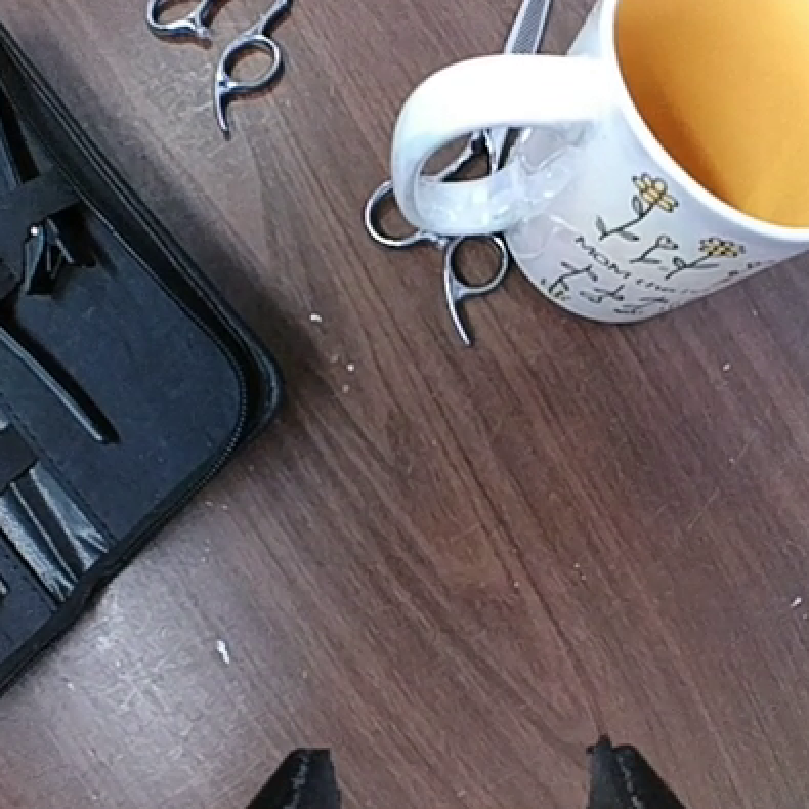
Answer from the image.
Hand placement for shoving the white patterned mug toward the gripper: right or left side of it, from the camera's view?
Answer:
right
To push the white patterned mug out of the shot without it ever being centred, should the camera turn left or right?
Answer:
left
